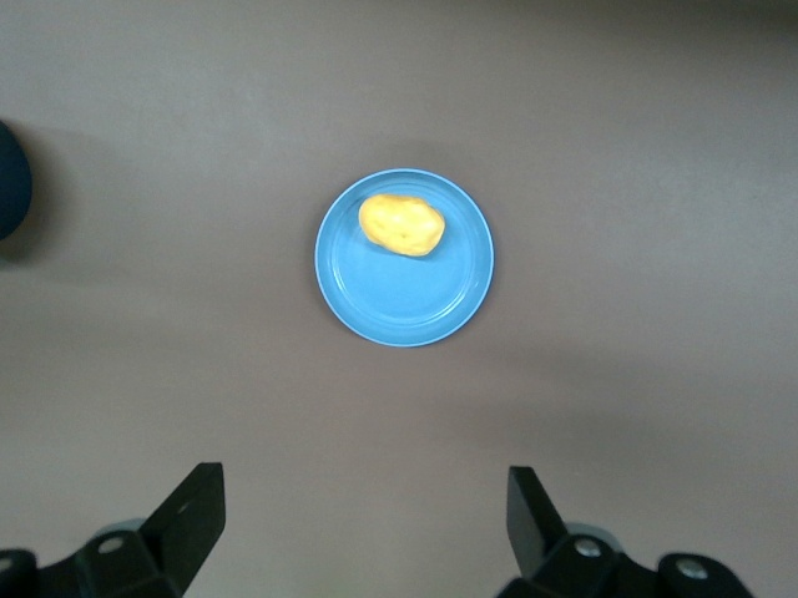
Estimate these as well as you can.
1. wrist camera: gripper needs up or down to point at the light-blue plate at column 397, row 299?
Up
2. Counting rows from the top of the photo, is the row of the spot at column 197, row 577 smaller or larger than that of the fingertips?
Larger
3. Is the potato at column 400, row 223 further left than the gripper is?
No
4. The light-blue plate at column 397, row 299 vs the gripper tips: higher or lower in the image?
Higher
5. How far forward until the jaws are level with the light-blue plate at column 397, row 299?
Approximately 15.6 inches
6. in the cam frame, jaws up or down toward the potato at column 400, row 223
Up
